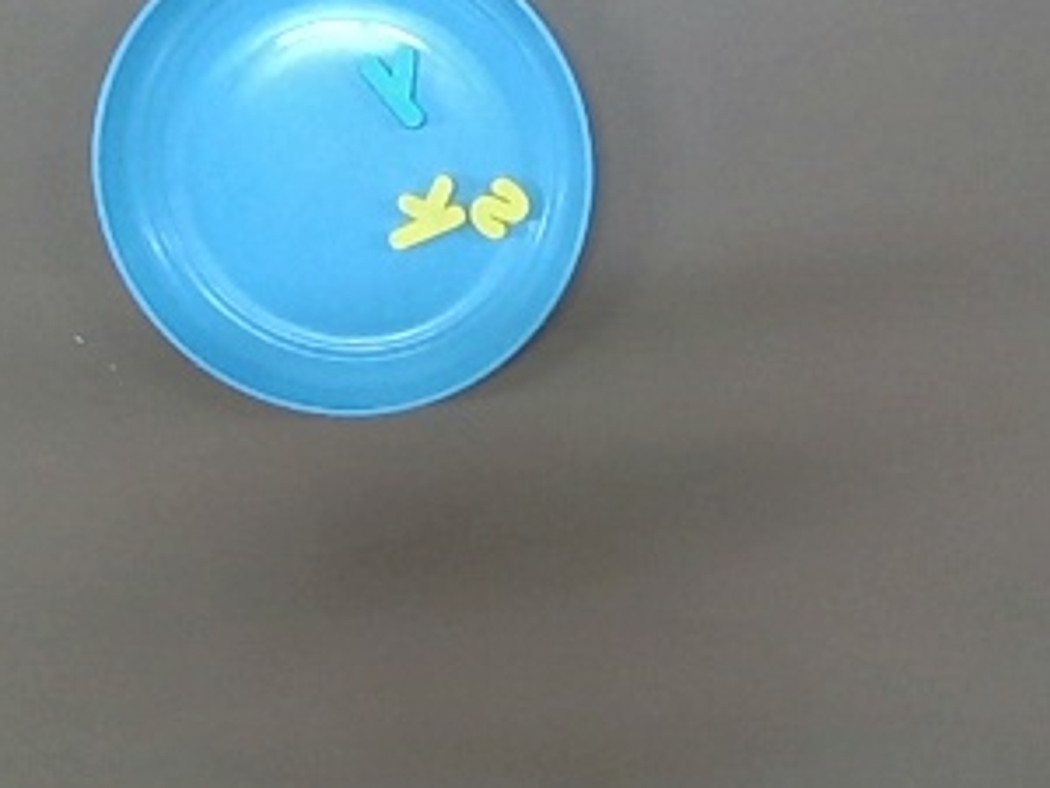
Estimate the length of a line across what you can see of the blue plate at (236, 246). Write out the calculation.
Actual span: about 20.1 cm
Edge pixels: (92, 166), (596, 166)
Span in pixels = 596 - 92 = 504 px
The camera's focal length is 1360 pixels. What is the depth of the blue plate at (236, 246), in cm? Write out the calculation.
Distance = focal length * actual span / span in pixels = 1360 * 20.1 / 504 = 54.2 cm
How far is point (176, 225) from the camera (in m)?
0.555
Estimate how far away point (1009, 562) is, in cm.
60.9
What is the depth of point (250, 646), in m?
0.608
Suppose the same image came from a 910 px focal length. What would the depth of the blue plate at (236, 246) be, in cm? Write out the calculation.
Distance = focal length * actual span / span in pixels = 910 * 20.1 / 504 = 36.3 cm
